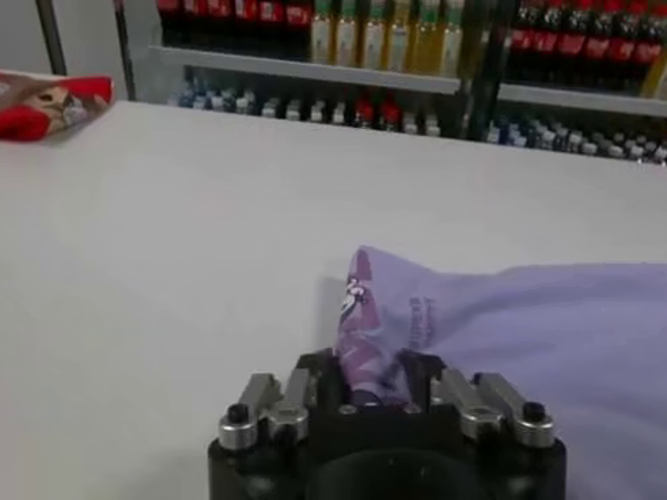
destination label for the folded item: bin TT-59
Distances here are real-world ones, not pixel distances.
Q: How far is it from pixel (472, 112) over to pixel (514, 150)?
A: approx. 708 millimeters
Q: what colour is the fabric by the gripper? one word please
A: purple
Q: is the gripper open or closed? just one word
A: closed
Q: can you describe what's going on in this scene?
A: a black and silver gripper is at a piece of purple printed fabric lying on a white table. there's some red printed fabric at the far left edge of the table. behind it are shelves stocked with rows of bottled drinks.
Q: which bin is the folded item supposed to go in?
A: it should go in bin TT-59.
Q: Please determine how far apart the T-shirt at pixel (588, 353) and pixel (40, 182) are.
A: approx. 421 millimeters
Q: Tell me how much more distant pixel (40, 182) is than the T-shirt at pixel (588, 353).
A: approx. 123 millimeters
